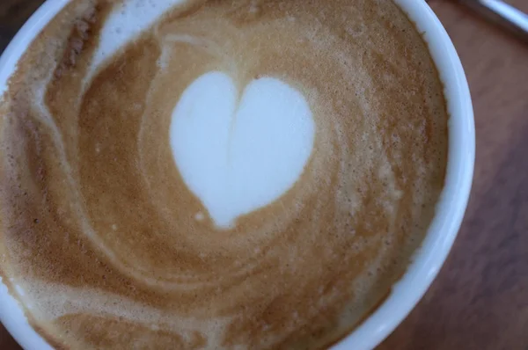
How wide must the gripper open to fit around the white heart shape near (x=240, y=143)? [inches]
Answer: 1.1 in
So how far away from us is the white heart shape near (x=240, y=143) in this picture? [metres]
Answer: 0.131 m
